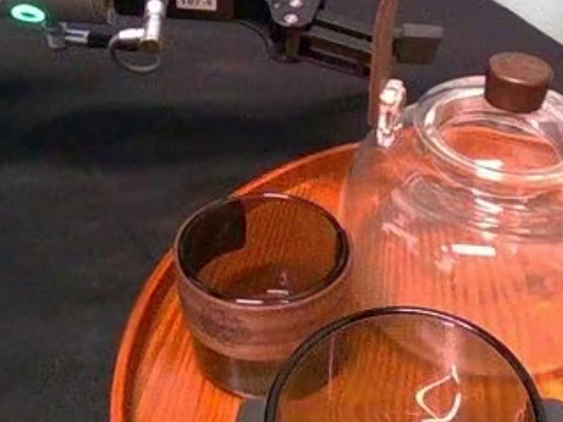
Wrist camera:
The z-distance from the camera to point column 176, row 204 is 40.4cm.
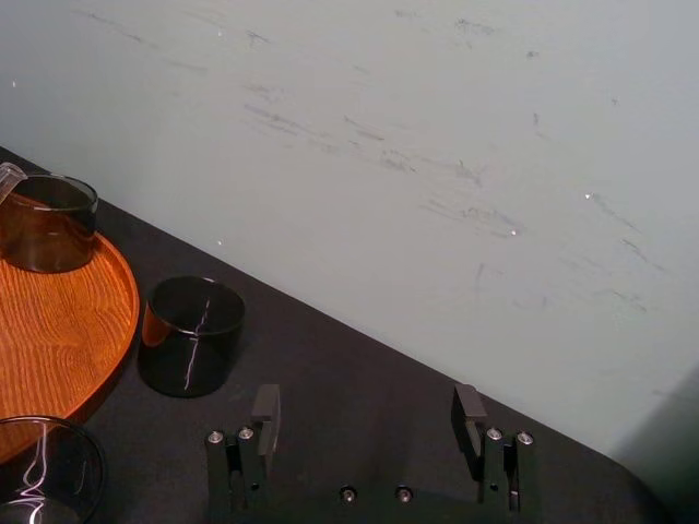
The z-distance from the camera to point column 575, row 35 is 31.6cm.
